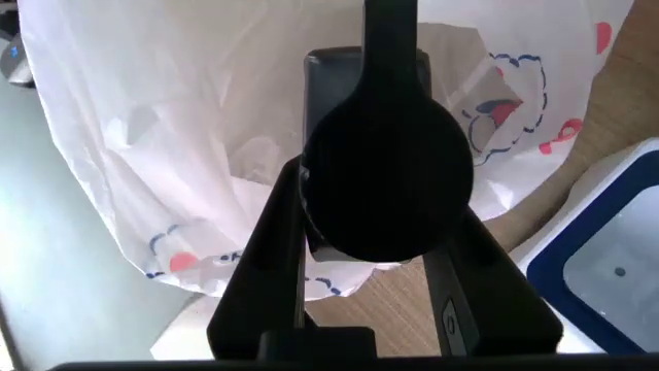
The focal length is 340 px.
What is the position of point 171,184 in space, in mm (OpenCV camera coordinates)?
(-91, 0, 195)

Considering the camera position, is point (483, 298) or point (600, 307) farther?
point (600, 307)

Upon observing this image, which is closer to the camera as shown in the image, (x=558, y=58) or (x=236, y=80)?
(x=558, y=58)

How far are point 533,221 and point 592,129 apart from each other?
7.4 centimetres

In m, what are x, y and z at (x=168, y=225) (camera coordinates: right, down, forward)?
(-0.079, 0.019, 0.164)

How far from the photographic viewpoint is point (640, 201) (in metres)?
0.157

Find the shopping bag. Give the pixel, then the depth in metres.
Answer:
(154, 134), 0.208 metres

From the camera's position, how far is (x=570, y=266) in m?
0.165

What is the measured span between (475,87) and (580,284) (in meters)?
0.146

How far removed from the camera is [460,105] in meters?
0.249

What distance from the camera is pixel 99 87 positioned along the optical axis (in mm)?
187

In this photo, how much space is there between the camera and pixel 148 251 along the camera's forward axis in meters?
0.152

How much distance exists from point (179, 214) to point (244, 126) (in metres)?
0.122

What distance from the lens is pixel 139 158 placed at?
192 millimetres

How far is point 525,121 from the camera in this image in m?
0.129

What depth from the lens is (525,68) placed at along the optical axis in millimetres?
131

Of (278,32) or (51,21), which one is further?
(278,32)

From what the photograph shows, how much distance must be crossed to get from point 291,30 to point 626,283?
27.9cm
